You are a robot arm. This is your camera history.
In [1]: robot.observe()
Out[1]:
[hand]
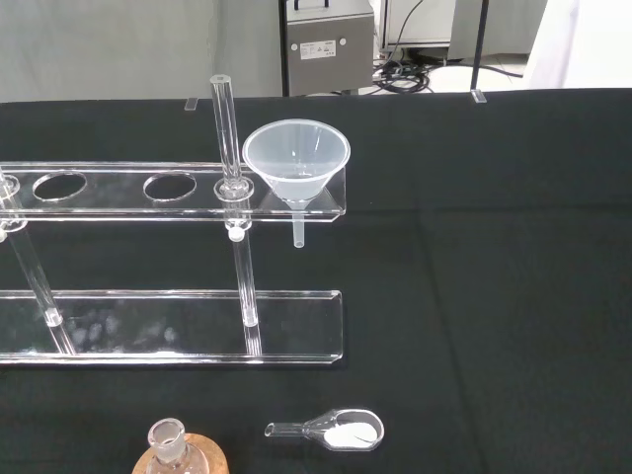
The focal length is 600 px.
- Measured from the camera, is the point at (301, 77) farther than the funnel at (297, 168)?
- Yes
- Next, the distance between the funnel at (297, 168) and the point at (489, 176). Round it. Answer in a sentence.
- The vector from the funnel at (297, 168) to the point at (489, 176) has a length of 0.42m.
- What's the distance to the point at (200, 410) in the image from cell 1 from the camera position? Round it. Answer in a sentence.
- The distance from the camera to the point at (200, 410) in the image from cell 1 comes out to 0.57m.
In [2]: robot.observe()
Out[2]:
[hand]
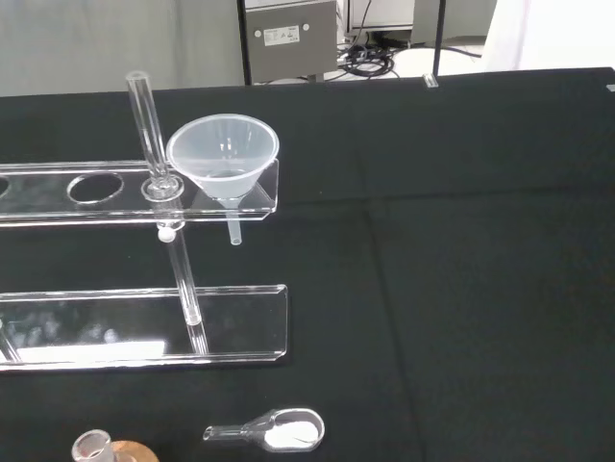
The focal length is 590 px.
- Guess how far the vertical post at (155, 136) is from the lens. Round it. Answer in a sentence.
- In this image, the depth of the vertical post at (155, 136) is roughly 0.47m.
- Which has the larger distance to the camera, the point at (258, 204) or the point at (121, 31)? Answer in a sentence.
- Comparing the point at (258, 204) with the point at (121, 31), the object at greater depth is the point at (121, 31).
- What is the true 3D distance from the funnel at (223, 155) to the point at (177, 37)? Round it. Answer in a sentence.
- A string stretched from the funnel at (223, 155) to the point at (177, 37) would measure 1.18m.
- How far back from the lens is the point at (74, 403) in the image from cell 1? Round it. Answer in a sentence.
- Looking through the camera, the point at (74, 403) in the image from cell 1 is about 0.58m away.
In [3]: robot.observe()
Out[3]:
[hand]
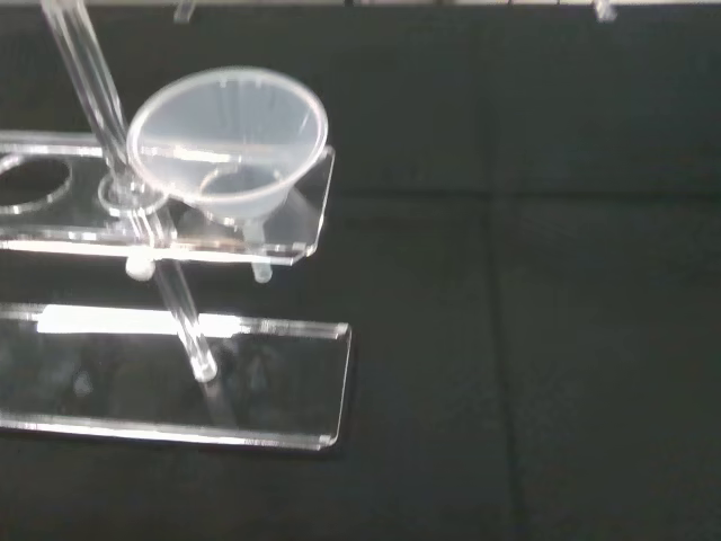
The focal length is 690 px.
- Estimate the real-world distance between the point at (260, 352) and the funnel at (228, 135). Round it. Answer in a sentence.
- The 3D distance between the point at (260, 352) and the funnel at (228, 135) comes to 0.20m.
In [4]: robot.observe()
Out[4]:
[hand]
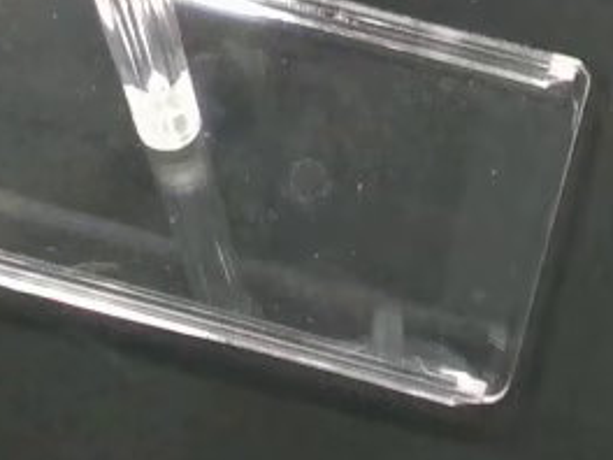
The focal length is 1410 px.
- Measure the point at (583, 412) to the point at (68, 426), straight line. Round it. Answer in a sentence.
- distance from the point at (583, 412) to the point at (68, 426) is roughly 0.12m
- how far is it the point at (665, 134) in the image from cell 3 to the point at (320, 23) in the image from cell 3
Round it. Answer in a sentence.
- Measured in 3D, the distance from the point at (665, 134) in the image from cell 3 to the point at (320, 23) in the image from cell 3 is 0.40m.
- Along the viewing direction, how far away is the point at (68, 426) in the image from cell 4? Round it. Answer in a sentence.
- Seen from the camera, the point at (68, 426) in the image from cell 4 lies at a depth of 0.33m.
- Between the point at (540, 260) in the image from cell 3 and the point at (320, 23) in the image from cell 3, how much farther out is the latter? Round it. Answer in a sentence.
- The point at (320, 23) in the image from cell 3 is more remote from the camera than the point at (540, 260) in the image from cell 3 by 0.24m.
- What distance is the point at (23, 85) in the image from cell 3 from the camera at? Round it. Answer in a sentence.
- The range from the camera to the point at (23, 85) in the image from cell 3 is 0.73m.
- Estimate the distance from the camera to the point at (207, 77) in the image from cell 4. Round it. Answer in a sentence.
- The z-distance from the camera to the point at (207, 77) in the image from cell 4 is 0.37m.
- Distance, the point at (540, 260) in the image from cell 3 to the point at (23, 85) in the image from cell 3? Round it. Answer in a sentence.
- A straight line from the point at (540, 260) in the image from cell 3 to the point at (23, 85) in the image from cell 3 would be 0.56m long.
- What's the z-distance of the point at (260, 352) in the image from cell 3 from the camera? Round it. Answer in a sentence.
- The depth of the point at (260, 352) in the image from cell 3 is 0.50m.
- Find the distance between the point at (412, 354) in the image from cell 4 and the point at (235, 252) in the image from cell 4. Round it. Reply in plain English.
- Straight-line distance, the point at (412, 354) in the image from cell 4 to the point at (235, 252) in the image from cell 4: 0.05m.
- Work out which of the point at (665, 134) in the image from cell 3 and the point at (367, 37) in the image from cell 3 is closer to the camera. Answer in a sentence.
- Comparing the point at (665, 134) in the image from cell 3 with the point at (367, 37) in the image from cell 3, the nearer to the camera is the point at (665, 134) in the image from cell 3.
